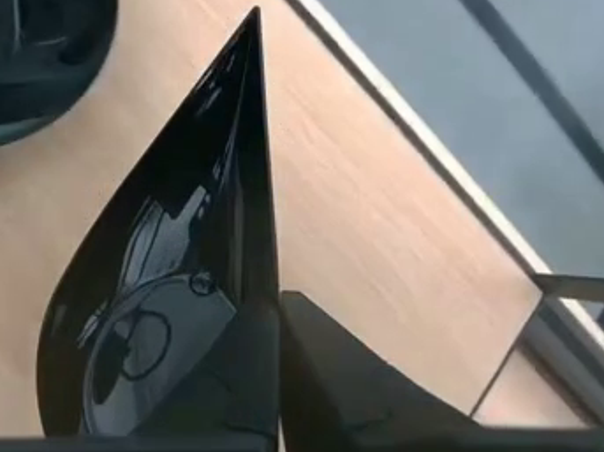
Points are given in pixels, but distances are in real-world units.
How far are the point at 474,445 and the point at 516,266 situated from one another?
170mm

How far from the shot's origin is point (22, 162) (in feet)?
0.426

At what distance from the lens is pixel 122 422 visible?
0.365ft

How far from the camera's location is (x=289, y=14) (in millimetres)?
166

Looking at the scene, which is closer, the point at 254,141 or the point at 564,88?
the point at 254,141

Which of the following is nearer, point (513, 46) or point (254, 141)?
point (254, 141)

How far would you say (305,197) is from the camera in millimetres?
166

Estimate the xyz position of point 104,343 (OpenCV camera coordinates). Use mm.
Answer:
(-39, 24, 111)

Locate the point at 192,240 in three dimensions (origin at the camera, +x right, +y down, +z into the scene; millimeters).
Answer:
(-21, 3, 107)

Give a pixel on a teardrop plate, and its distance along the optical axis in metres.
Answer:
(164,296), 0.109 metres

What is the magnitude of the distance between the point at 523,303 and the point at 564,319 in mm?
36

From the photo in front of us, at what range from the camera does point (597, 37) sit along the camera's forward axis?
5.326 feet

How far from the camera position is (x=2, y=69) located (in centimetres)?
11.0

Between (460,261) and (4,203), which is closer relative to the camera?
(4,203)

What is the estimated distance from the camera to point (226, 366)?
0.073 m

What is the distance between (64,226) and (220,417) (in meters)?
0.090

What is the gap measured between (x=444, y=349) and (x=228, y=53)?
121 mm

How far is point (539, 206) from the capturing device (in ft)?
4.805
